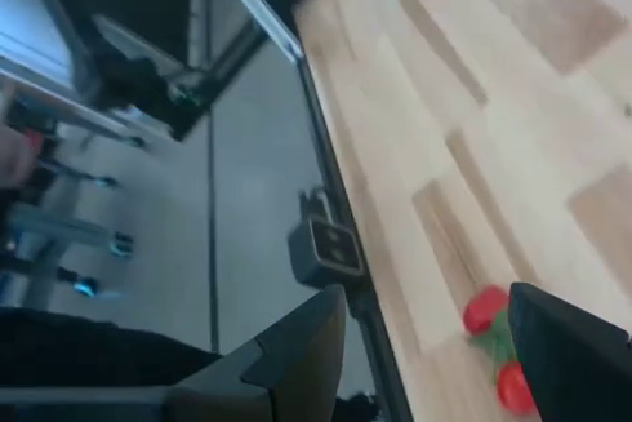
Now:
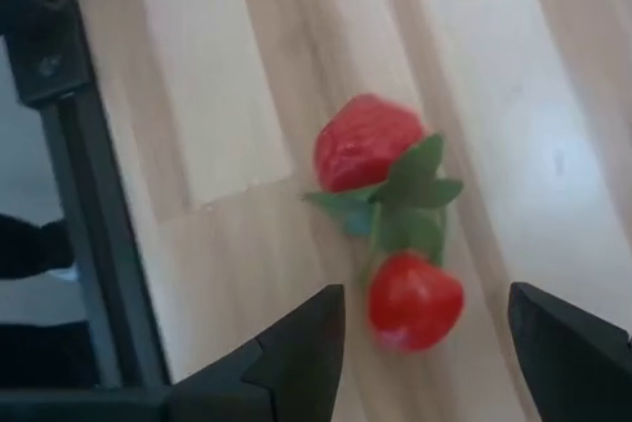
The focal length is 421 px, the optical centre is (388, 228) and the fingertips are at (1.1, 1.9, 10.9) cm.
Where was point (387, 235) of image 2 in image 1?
[500, 350]
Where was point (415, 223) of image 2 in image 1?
[513, 342]
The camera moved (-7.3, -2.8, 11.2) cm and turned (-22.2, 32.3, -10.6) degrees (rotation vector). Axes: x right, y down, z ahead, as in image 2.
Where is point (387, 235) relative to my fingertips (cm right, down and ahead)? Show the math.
Same point in image 1: (500, 350)
Lens distortion: small
Corrected for the turn = (500, 350) rotated by (22.2, -32.3, 10.6) degrees = (246, 176)
Parallax in x = 246 − 387 = -141 px
Pixels from centre = 246 − 388 = -142 px
Depth = (focal length × move right − pixels from centre × move ahead) / parallax = (421 × (-7.3) − (-142) × 11.2) / (-141) = (-3073.3 − (-1590.4)) / (-141) = -1482.9 / (-141) = 10.5 cm
Right of the camera = (x − centre x) × depth / focal length = (387 − 388) × 10.5 / 421 = 0.0 cm
Down from the camera = (y − centre y) × depth / focal length = (235 − 228) × 10.5 / 421 = 0.2 cm
From the fingertips = (right, down, depth) − fingertips = (0.0, 0.2, 10.5) − (1.1, 1.9, 10.9) = (-1.1, -1.7, -0.4) cm
Between the fingers? maybe
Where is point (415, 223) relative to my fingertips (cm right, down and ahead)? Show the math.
Same point in image 1: (513, 342)
Lens distortion: small
Corrected for the turn = (513, 342) rotated by (22.2, -32.3, 10.6) degrees = (260, 171)
Parallax in x = 260 − 415 = -155 px
Pixels from centre = 260 − 388 = -128 px
Depth = (focal length × move right − pixels from centre × move ahead) / parallax = (421 × (-7.3) − (-128) × 11.2) / (-155) = (-3073.3 − (-1433.6)) / (-155) = -1639.7 / (-155) = 10.6 cm
Right of the camera = (x − centre x) × depth / focal length = (415 − 388) × 10.6 / 421 = 0.7 cm
Down from the camera = (y − centre y) × depth / focal length = (223 − 228) × 10.6 / 421 = -0.1 cm
From the fingertips = (right, down, depth) − fingertips = (0.7, -0.1, 10.6) − (1.1, 1.9, 10.9) = (-0.4, -2.0, -0.3) cm
Between the fingers? no
